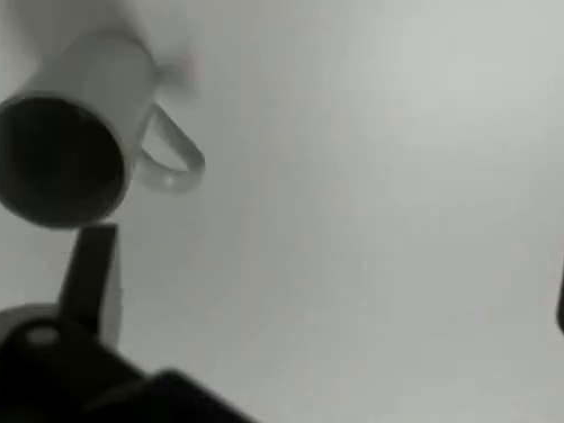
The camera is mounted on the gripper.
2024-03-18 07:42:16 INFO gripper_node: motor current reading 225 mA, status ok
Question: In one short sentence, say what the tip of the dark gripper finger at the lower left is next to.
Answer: The tip of the dark finger is next to the rim of a mug.

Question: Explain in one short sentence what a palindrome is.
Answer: A palindrome is a word or phrase that reads the same forwards and backwards.

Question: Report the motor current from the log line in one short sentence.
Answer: The motor current reading was 225 mA.

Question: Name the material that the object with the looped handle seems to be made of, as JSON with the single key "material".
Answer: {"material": "ceramic"}

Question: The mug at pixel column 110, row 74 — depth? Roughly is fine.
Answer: 46 centimeters

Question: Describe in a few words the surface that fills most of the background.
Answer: A plain, pale, smooth surface

